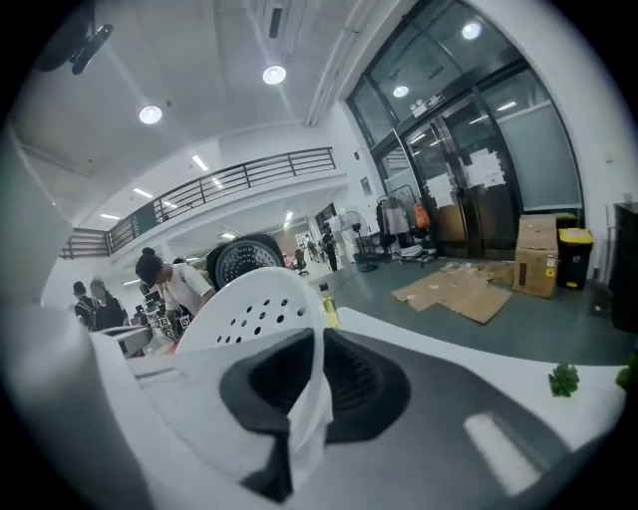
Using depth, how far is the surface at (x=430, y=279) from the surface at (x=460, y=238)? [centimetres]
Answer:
approximately 101.5 centimetres
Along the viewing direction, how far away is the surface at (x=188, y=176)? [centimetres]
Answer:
approximately 371.9 centimetres
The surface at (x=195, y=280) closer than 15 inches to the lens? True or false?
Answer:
false
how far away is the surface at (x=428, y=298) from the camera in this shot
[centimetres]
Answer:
approximately 161.6 centimetres
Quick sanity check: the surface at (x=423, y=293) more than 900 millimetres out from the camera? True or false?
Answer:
true
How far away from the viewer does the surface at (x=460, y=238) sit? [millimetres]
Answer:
approximately 2070 millimetres
